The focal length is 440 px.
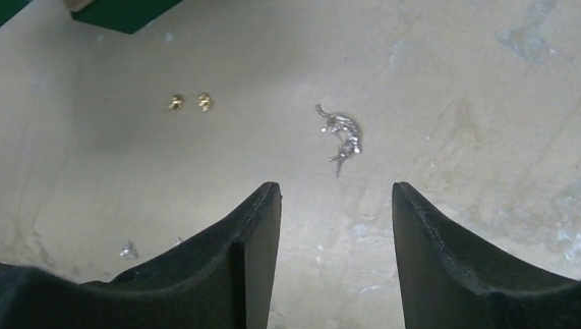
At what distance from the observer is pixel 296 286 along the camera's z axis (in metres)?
0.34

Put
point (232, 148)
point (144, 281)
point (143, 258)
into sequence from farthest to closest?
point (143, 258)
point (232, 148)
point (144, 281)

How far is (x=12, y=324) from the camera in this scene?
0.04m

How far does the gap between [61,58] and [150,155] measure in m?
0.13

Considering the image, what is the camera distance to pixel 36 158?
44.0 cm

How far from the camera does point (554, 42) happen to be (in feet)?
0.85

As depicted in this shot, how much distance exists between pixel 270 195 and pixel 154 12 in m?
0.29

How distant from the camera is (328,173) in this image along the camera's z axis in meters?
0.33

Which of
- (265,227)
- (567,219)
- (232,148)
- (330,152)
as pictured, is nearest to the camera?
(265,227)

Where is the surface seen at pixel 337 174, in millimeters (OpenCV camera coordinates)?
(35, 7, 324)

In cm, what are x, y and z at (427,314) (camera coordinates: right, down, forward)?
(2.8, 3.0, 8.8)

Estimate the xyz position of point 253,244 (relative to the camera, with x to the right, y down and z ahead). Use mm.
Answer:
(-8, 18, 103)

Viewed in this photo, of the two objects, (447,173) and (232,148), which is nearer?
(447,173)

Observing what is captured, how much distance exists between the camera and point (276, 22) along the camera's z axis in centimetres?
33.2

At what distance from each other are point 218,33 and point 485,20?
0.20 meters

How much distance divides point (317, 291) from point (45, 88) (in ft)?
1.01

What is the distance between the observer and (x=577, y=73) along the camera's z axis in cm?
25.5

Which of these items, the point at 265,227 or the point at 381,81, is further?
the point at 381,81

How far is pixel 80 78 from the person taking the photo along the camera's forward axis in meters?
0.41

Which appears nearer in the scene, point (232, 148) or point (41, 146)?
point (232, 148)

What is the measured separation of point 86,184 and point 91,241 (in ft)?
0.17

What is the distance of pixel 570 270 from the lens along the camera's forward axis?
0.27 metres

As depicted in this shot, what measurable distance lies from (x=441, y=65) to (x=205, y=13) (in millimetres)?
190
